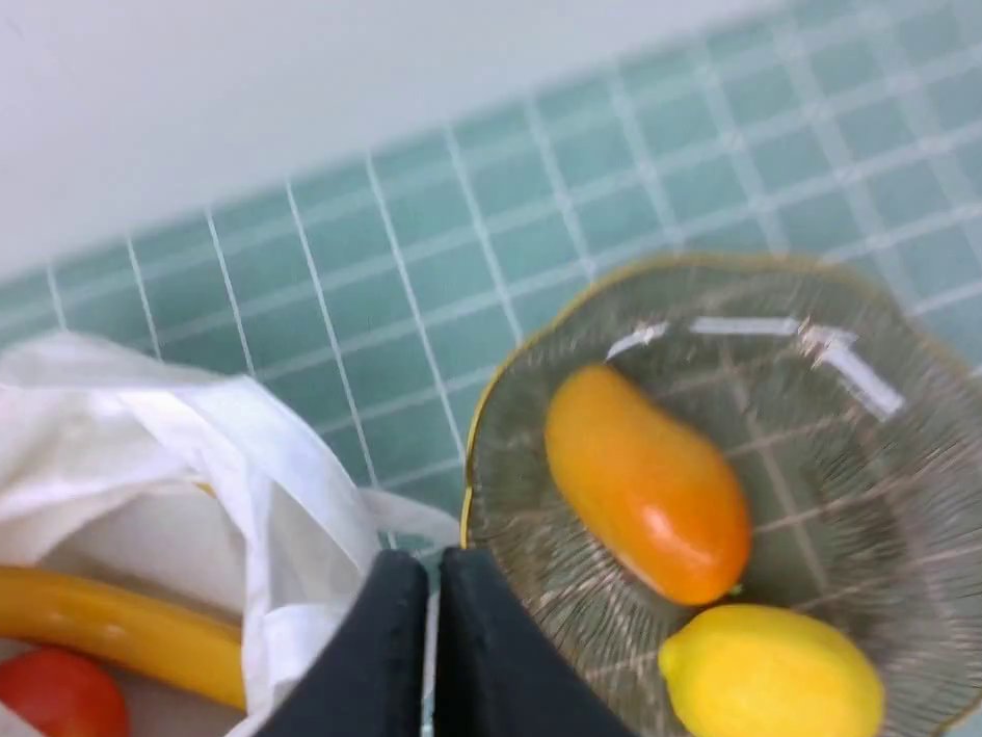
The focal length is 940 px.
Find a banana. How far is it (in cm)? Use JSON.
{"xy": [40, 606], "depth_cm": 41.5}
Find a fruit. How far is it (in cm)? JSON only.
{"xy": [644, 479], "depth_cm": 40.4}
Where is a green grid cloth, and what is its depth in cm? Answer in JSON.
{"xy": [839, 131], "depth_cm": 51.0}
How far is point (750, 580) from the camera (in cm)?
44.4
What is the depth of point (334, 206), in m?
0.531
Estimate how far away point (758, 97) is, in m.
0.521
